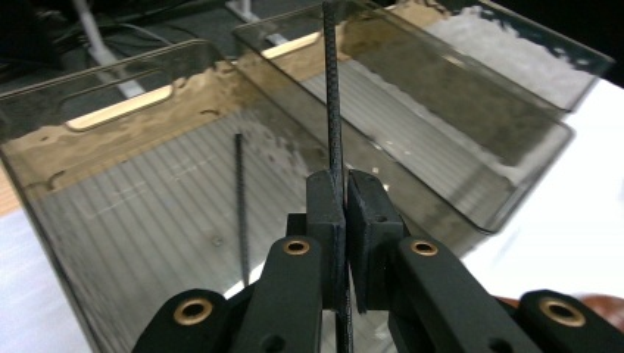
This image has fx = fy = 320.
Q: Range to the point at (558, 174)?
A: ~335 millimeters
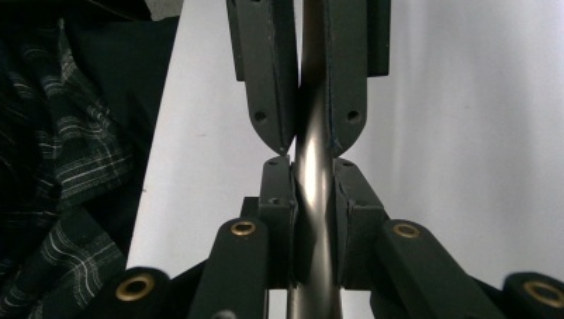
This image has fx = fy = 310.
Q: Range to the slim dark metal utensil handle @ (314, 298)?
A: ~70 millimeters
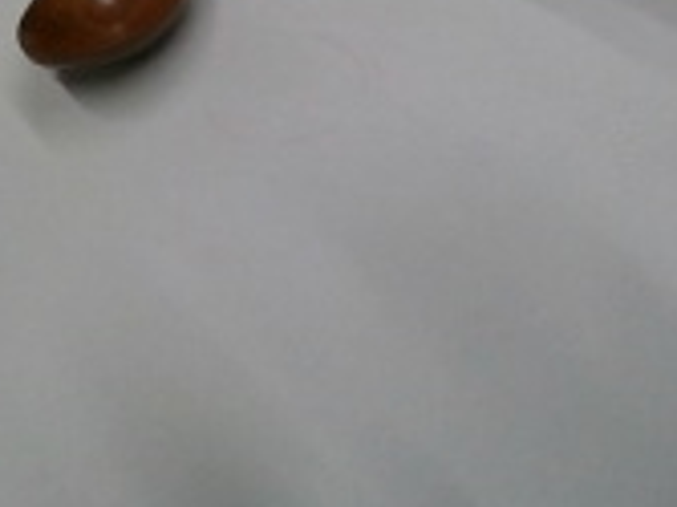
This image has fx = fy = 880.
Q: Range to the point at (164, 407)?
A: ~163 millimeters
